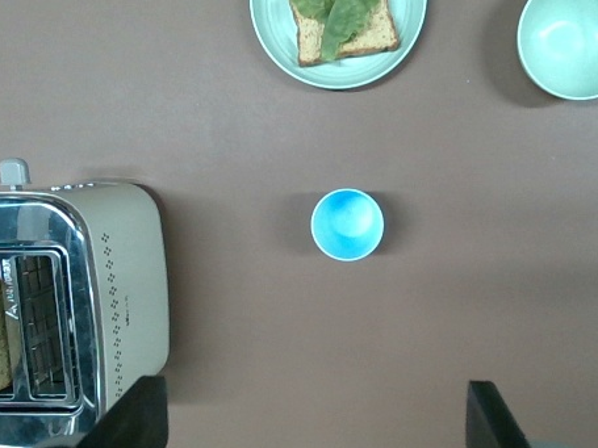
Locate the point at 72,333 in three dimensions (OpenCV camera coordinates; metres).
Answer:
(-0.212, 0.103, 0.504)

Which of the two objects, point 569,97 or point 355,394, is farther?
point 355,394

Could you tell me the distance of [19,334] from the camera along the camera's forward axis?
1.699ft

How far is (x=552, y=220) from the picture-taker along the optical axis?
22.87 inches

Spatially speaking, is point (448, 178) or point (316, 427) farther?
point (316, 427)

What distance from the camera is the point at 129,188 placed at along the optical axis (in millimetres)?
612

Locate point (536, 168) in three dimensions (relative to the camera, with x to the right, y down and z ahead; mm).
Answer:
(281, -65, 576)

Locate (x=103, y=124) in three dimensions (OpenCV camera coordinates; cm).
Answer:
(-23.9, -12.3, 65.0)

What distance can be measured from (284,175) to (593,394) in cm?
47.1

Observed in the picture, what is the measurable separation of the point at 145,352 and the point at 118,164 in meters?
0.233

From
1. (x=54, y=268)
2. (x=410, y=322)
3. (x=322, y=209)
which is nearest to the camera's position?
(x=54, y=268)

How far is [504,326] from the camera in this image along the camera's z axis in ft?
1.994

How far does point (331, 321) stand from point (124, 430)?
52.4cm

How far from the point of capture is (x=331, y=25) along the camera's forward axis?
55.3 cm

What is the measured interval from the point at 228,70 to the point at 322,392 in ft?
1.371

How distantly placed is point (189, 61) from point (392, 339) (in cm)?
42.1

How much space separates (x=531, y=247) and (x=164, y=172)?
1.501ft

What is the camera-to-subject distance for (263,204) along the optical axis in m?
0.634

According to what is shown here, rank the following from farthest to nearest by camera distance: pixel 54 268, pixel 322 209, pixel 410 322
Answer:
1. pixel 410 322
2. pixel 322 209
3. pixel 54 268

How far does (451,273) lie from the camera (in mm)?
610

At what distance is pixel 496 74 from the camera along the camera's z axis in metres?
0.569

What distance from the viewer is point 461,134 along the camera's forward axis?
584 mm

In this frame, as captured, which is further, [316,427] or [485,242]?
[316,427]
